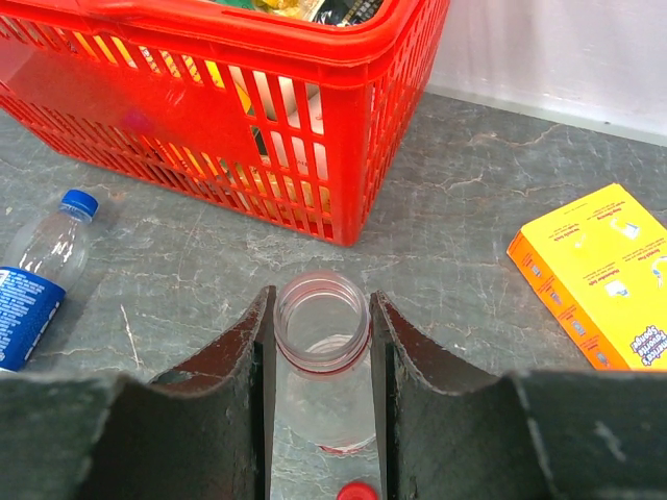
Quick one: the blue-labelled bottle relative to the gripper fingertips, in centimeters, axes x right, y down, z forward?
(-25.6, -1.7, 21.8)
